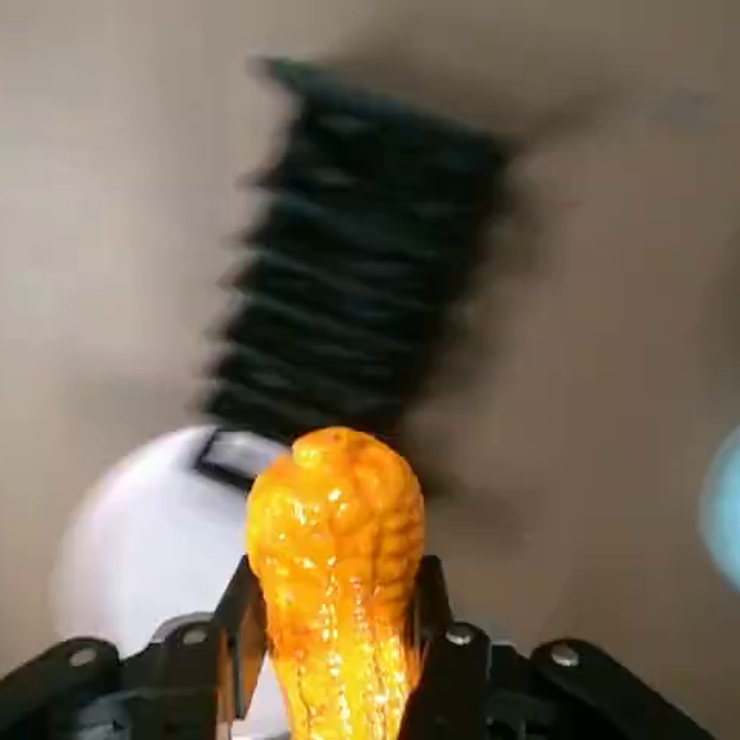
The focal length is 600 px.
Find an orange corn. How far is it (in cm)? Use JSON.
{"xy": [335, 509], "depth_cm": 12.2}
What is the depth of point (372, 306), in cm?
33.8
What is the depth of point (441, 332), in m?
0.38
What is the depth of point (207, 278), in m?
0.38
